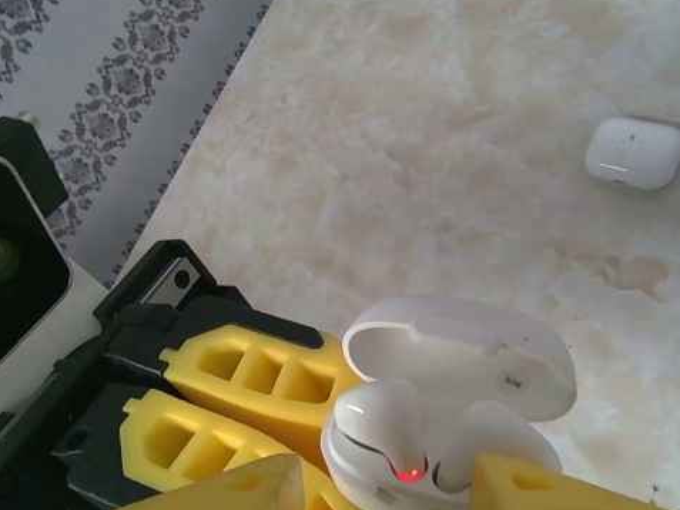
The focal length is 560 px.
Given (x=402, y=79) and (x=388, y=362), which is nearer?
(x=388, y=362)

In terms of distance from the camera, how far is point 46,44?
61.0 centimetres

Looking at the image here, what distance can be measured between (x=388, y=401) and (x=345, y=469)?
0.64 inches

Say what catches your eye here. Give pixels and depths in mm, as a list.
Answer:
- open lid [462, 349]: 102 mm
- case [426, 500]: 98 mm

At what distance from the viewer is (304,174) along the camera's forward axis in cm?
55.7

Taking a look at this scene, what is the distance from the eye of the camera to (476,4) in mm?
506

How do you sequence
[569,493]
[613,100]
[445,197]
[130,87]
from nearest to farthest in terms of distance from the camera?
[569,493] < [613,100] < [445,197] < [130,87]

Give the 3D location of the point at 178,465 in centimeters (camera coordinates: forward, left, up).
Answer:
(12.0, 3.4, -4.5)

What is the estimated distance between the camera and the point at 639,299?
343 mm

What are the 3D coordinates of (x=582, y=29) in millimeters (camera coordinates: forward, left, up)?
(435, -193, 180)

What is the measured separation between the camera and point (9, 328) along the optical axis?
0.12 metres

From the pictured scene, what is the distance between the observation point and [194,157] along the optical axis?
2.208 ft

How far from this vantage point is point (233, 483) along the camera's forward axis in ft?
0.26

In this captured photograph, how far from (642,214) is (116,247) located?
0.61 metres

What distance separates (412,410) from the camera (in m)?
0.10

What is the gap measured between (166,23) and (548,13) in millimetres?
448

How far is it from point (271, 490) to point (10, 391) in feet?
0.33

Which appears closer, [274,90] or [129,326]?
[129,326]
